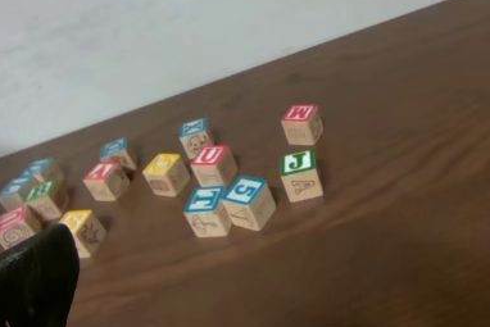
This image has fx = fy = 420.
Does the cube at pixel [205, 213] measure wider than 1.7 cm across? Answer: Yes.
